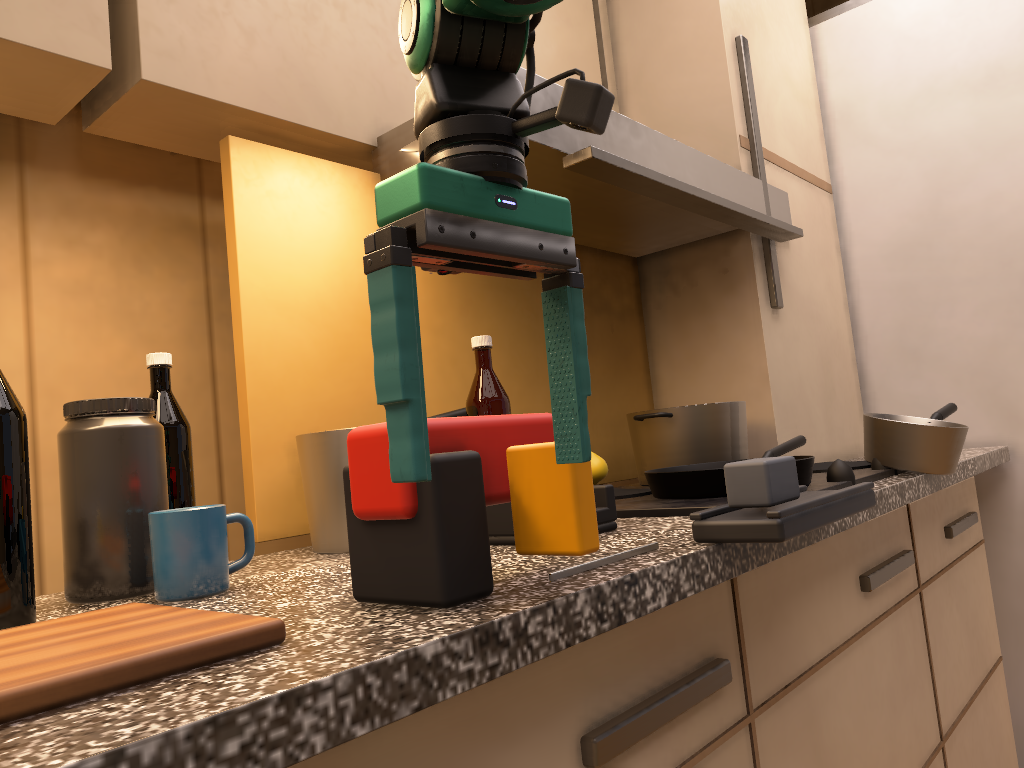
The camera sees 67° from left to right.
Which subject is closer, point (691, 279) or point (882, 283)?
point (691, 279)

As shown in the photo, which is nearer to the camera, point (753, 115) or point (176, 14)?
point (176, 14)

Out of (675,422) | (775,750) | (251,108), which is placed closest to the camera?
(775,750)

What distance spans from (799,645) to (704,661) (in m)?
0.278

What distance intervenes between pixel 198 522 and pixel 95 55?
2.314 ft

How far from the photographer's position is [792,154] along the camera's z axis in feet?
7.131

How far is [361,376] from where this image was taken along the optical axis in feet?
4.401

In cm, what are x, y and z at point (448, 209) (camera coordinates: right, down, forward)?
(-3.6, -9.9, 44.2)

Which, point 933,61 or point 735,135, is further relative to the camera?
point 933,61

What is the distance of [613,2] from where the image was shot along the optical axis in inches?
84.07

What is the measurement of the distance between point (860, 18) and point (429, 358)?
1820 mm

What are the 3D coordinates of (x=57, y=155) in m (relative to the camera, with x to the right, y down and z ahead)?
(-0.750, -0.377, 1.284)

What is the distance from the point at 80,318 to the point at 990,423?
2.190 meters

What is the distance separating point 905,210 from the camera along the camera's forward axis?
7.410ft

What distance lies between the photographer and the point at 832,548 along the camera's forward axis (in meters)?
1.250

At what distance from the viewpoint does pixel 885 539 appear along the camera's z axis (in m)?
1.454

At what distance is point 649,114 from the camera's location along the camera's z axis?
2.061 m

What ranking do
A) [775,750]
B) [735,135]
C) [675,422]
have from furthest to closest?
[735,135] > [675,422] > [775,750]

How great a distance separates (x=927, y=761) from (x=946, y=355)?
3.817ft

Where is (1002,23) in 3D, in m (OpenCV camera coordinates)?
(1.323, -0.972, 2.100)

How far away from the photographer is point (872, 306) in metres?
2.318

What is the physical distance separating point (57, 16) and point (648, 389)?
1.481 m

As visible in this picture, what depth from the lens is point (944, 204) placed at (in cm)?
219.2
